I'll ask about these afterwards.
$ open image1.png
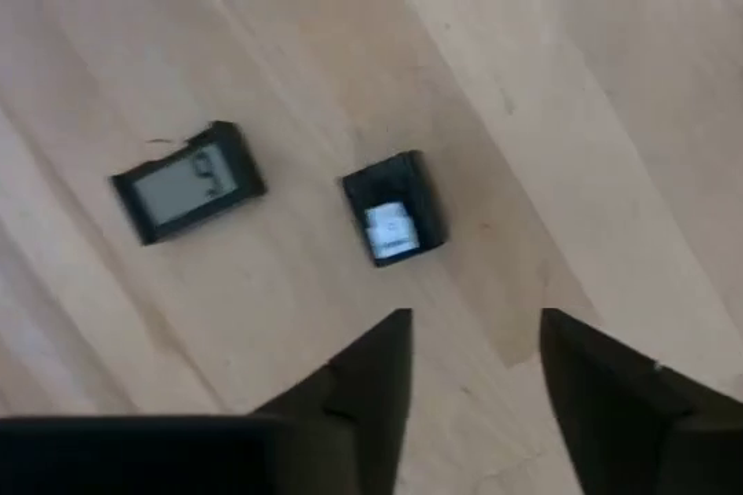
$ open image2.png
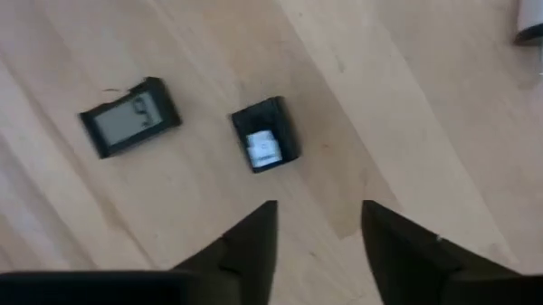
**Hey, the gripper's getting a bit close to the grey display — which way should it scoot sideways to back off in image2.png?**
right

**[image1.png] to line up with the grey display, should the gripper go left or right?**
left

